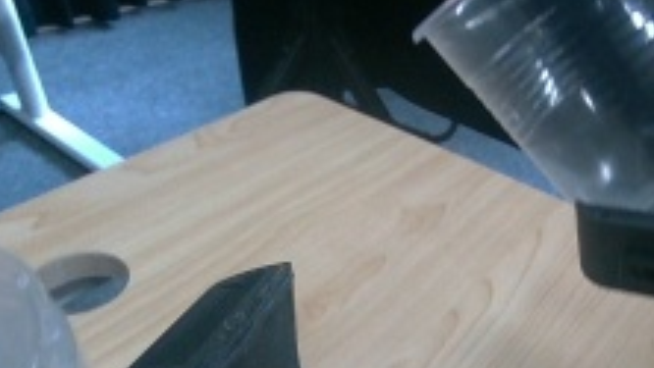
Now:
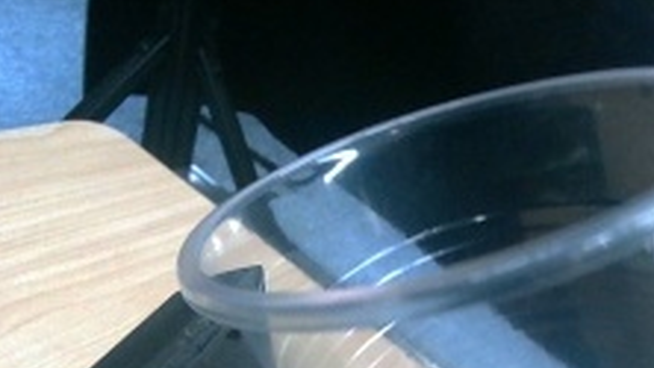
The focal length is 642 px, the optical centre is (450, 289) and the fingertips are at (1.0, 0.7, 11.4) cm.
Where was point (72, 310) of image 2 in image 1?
[330, 219]
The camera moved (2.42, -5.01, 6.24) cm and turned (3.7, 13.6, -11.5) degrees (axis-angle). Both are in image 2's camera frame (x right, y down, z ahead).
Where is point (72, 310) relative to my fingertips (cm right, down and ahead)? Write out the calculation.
In image 1: (330, 219)
Lens distortion: small
With the camera's turn undone = (330, 219) rotated by (-3.7, -13.6, 11.5) degrees = (178, 217)
Parallax in x = 178 - 72 = 106 px
Pixels from centre = 178 - 450 = -272 px
Depth = (focal length * move right - pixels from centre * move ahead) / parallax = (642 * 2.42 - (-272) * 6.24) / 106 = (1553.64 - (-1697.28)) / 106 = 3250.92 / 106 = 30.7 cm
Right of the camera ≈ -18.3 cm
Down from the camera ≈ 1.0 cm
Offset = (right, down, depth) - fingertips = (-18.3, 1.0, 30.7) - (1.0, 0.7, 11.4) = (-19.3, 0.3, 19.3) cm
Is that point where the fingertips would close? no
